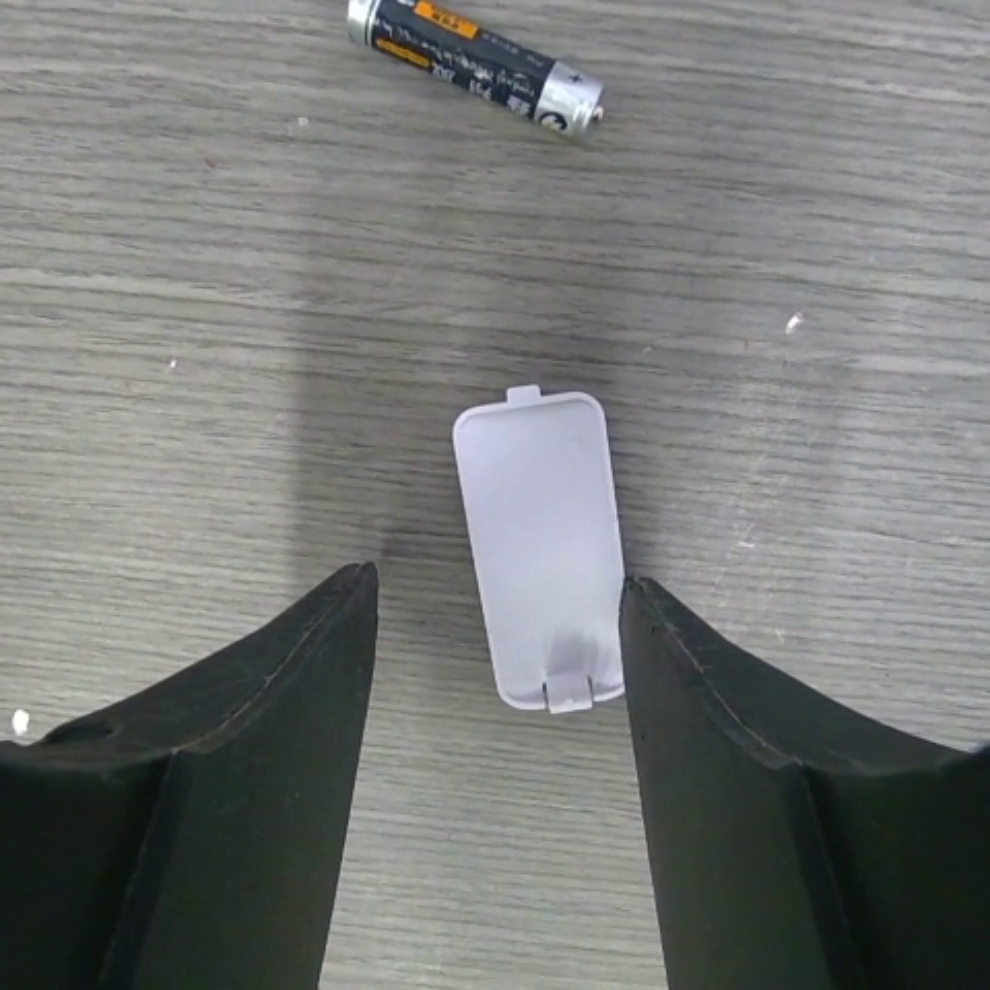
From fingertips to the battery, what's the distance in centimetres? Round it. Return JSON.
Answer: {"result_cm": 9}
